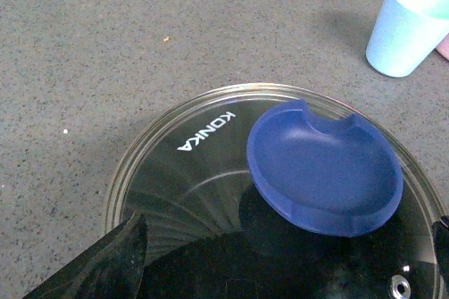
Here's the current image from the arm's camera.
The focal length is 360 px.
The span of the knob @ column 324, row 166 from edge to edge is fifty-eight millimetres.
